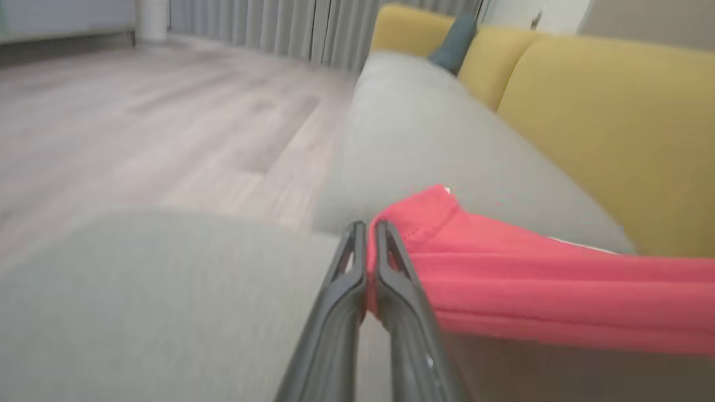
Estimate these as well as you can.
<question>Determine whether the surface at column 237, row 291 is positioned farther from the camera than the surface at column 543, row 177.</question>
<answer>no</answer>
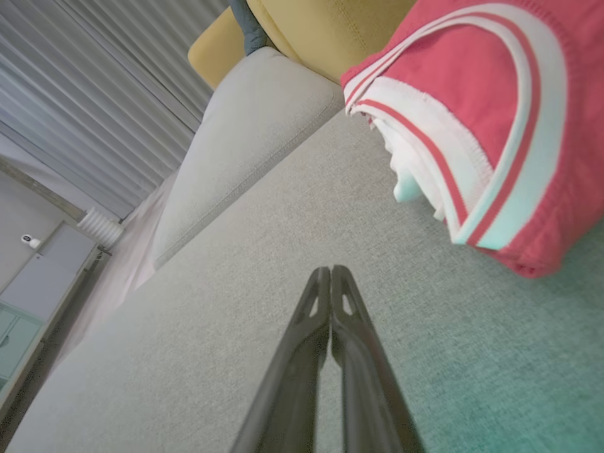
<question>Determine whether the surface at column 601, row 62 is positioned farther from the camera than the surface at column 242, row 392.</question>
<answer>no</answer>
